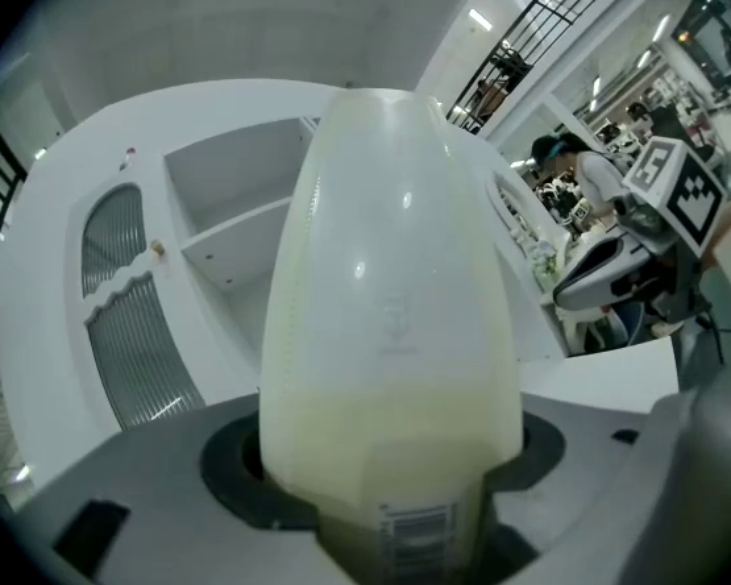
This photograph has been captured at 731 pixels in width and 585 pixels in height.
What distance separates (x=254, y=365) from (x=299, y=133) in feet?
2.148

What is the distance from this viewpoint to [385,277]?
0.237 ft

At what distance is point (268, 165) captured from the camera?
1.832 feet

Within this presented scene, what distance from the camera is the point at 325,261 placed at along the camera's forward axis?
0.075 metres

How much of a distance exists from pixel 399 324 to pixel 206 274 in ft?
1.577

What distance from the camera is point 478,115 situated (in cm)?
282.5

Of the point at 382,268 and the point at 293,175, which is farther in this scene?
the point at 293,175

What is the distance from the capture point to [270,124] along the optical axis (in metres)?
0.438

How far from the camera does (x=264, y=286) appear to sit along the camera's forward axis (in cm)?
53.3

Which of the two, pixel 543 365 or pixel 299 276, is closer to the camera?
pixel 299 276

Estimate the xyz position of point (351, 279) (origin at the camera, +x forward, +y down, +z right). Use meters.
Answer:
(0.072, -0.005, -0.005)

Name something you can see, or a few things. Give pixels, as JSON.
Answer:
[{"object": "barcode label", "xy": [419, 535]}]

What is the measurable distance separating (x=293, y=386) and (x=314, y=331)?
0.020 meters

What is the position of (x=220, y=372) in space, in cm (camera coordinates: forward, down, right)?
(24.2, 11.3, -20.5)

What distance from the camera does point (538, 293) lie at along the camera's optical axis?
3.058 feet

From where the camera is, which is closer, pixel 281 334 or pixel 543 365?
pixel 281 334

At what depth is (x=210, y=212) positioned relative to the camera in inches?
21.22

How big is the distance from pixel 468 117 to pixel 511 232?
4.118 metres
